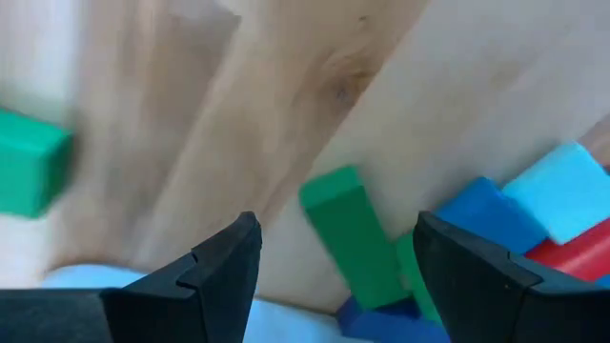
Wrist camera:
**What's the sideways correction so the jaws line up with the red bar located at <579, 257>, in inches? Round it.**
It's 4 inches to the right.

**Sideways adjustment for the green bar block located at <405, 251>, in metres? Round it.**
Looks like 0.03 metres to the right.

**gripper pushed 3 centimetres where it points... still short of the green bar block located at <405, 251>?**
No.

